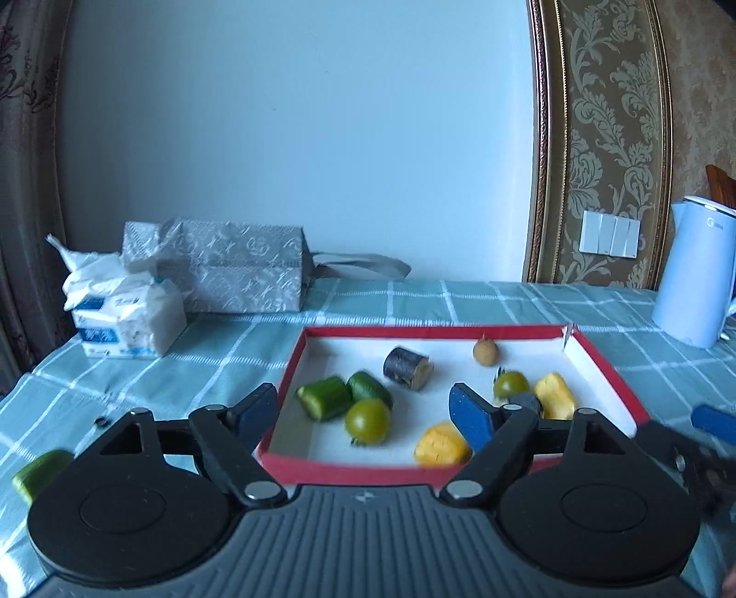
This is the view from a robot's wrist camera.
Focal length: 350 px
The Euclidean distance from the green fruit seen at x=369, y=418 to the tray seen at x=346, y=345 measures 5.5 inches.
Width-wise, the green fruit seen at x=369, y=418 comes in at 1.3 inches.
